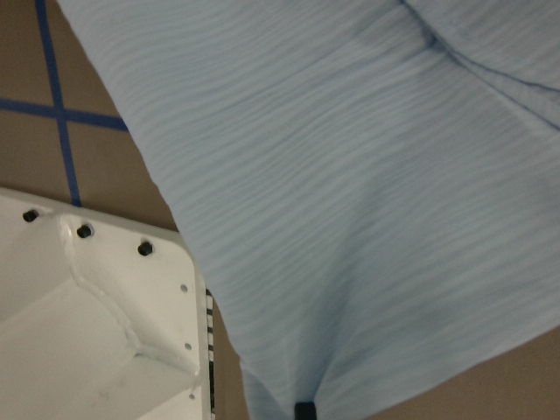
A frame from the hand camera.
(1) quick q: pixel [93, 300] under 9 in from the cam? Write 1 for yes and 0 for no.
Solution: 0
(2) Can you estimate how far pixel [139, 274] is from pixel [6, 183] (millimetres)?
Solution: 154 mm
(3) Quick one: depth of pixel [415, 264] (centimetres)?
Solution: 19.5 cm
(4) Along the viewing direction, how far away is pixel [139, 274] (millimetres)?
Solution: 317 mm
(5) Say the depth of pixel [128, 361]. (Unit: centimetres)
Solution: 33.9 cm
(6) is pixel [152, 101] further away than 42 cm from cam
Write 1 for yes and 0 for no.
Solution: 0
